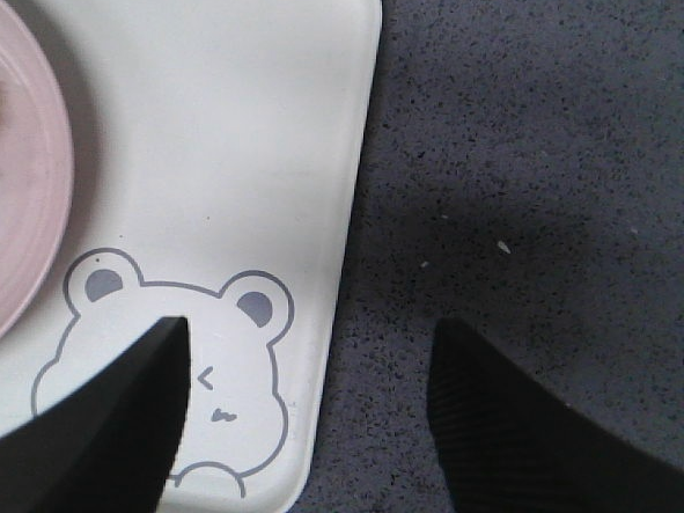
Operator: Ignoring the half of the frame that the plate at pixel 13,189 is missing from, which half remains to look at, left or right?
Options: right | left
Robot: left
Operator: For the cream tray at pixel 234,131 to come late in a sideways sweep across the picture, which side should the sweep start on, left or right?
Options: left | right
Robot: right
